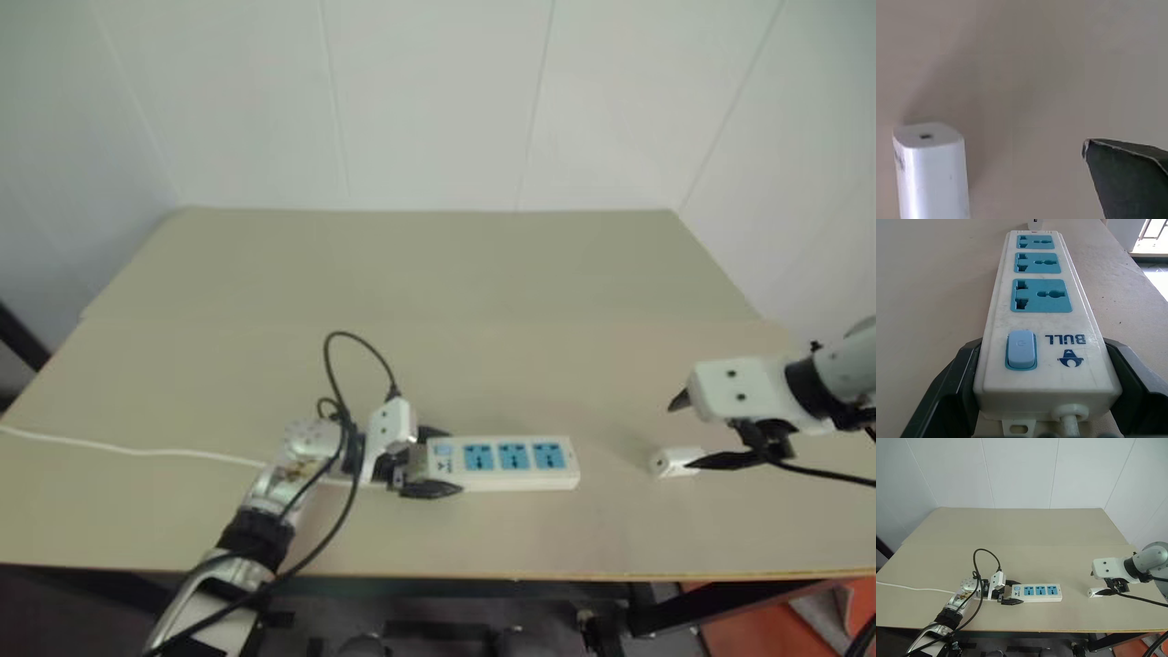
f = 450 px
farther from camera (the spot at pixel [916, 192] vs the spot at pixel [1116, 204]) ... spot at pixel [916, 192]
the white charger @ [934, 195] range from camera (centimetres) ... 15.4
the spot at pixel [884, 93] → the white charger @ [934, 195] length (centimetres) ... 4.7
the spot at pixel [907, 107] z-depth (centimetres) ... 17.6
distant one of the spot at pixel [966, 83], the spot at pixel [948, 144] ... spot at pixel [966, 83]
